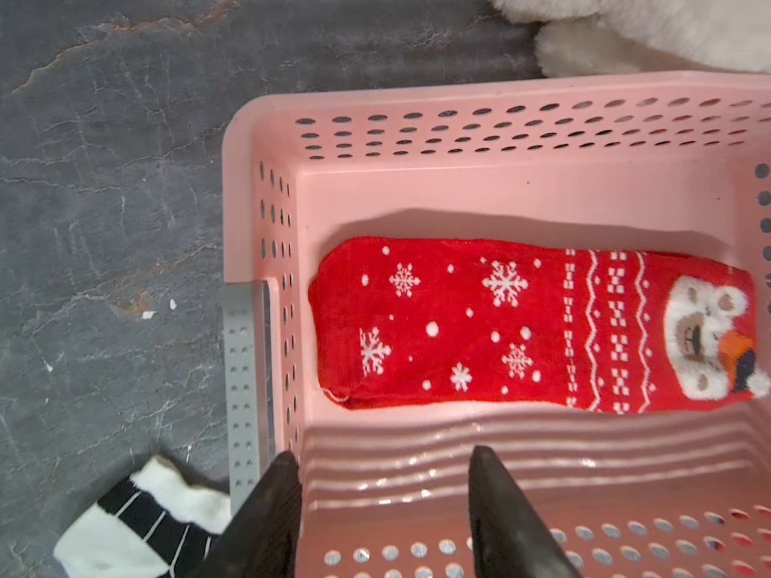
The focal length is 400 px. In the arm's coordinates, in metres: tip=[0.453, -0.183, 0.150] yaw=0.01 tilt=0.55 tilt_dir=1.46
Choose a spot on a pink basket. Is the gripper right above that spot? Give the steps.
Pink basket: at (557, 91)
Spot straight below the gripper: (368, 370)
Offset right in the image ≈ 0.074 m
Offset up in the image ≈ 0.113 m
Image right, in the arm's axes = (cos(yaw), sin(yaw)) = (cos(0.01), sin(0.01)) = (1.000, 0.010)
Image up, in the arm's axes = (-sin(yaw), cos(yaw)) = (-0.010, 1.000)
Move = offset right · image right + offset up · image up = 0.074 · (1.000, 0.010) + 0.113 · (-0.010, 1.000) = (0.073, 0.114) m
Goal = tip + move = (0.453, -0.183) + (0.073, 0.114) = (0.526, -0.069) m
Length of the move = √(0.073² + 0.114²) = 0.135 m
Lined up (within 0.02 m)? 0.135 ≥ 0.02, so no
